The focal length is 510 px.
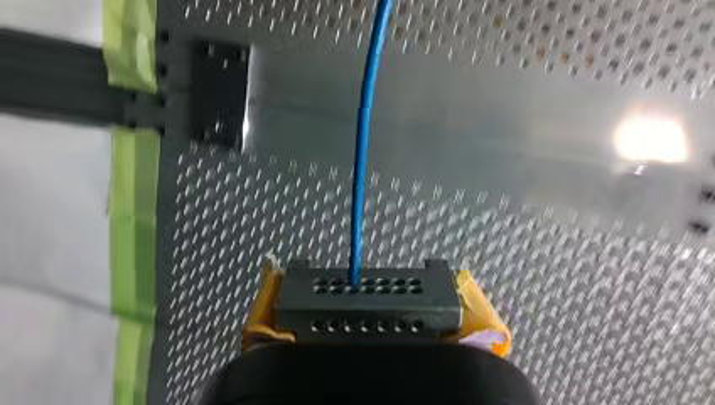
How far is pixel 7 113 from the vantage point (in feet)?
1.702

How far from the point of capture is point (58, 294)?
56.9 cm

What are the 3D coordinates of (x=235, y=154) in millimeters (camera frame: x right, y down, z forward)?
(-120, -60, 489)

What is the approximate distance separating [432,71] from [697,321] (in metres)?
0.331

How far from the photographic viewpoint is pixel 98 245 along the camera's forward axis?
54.1 cm

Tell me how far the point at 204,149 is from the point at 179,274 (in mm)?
138

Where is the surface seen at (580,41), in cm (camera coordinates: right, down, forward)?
(18.1, -14.4, 41.8)

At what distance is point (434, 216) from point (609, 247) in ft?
0.518

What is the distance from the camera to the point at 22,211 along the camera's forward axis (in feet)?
1.793

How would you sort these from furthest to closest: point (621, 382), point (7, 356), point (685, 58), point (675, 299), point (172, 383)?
point (7, 356)
point (172, 383)
point (621, 382)
point (675, 299)
point (685, 58)

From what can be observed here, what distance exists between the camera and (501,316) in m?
0.492

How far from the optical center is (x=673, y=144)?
428 mm

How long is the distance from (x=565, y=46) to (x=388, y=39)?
0.147 metres

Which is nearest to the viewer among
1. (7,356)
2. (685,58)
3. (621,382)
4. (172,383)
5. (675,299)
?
(685,58)

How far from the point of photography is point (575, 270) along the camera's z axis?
1.538 ft

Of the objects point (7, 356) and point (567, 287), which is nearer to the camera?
point (567, 287)

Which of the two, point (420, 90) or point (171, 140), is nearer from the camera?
point (420, 90)

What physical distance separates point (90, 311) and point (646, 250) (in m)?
0.571

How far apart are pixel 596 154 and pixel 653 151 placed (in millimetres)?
45

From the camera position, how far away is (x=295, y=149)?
47.9 cm

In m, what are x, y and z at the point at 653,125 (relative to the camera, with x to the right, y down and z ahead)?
(0.246, -0.076, 0.426)

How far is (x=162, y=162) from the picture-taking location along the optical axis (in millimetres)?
503
